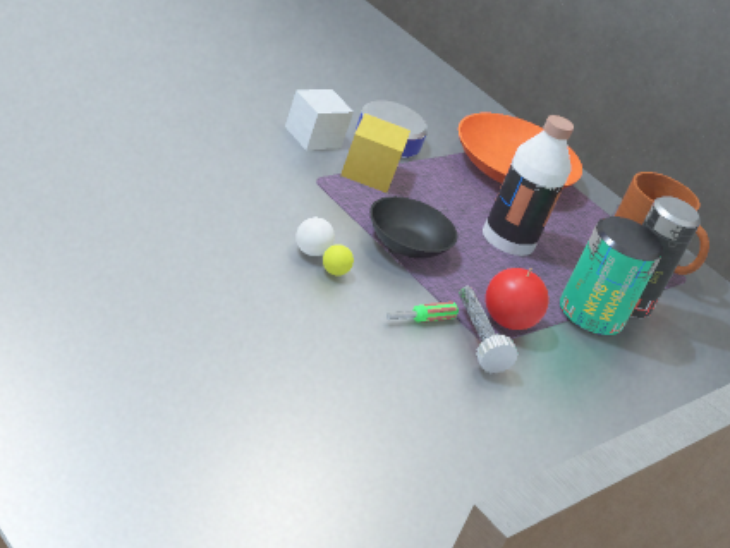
Can you tell me whether the point at [318, 21] or the can seen at [610, 275] is closer to the camera? Use a full sentence. Comparing the point at [318, 21] with the can seen at [610, 275], the nearer to the camera is the can seen at [610, 275].
Quick one: depth of the screwdriver seen at [428, 311]? A rough figure will do. Use a full sentence. The range from the camera to the screwdriver seen at [428, 311] is 126 cm.
Between the bottle seen at [531, 189] and the point at [571, 153], which is at greater depth? Use a full sentence. Of the pair the bottle seen at [531, 189] and the point at [571, 153], the one farther out is the point at [571, 153].
Compare the depth of the bolt seen at [492, 346] and the point at [155, 452]. Which is farther? Use a full sentence. Seen from the camera, of the bolt seen at [492, 346] and the point at [155, 452] the further one is the bolt seen at [492, 346].
dist the can seen at [610, 275] to the screwdriver seen at [428, 311]? A rough figure will do. Use a full sentence. Measured point to point, the can seen at [610, 275] and the screwdriver seen at [428, 311] are 20 cm apart.
